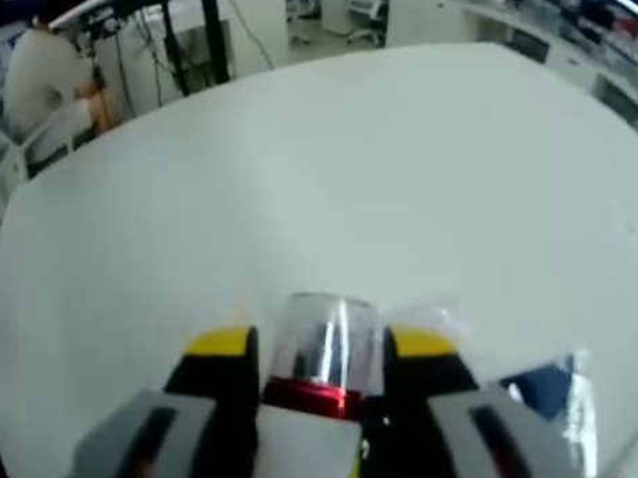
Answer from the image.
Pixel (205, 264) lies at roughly 0.170 m from the camera.
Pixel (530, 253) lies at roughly 0.167 m from the camera.
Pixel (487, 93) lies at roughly 0.325 m from the camera.
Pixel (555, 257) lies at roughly 0.163 m from the camera.
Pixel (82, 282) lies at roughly 0.156 m from the camera.
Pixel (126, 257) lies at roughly 0.170 m from the camera.
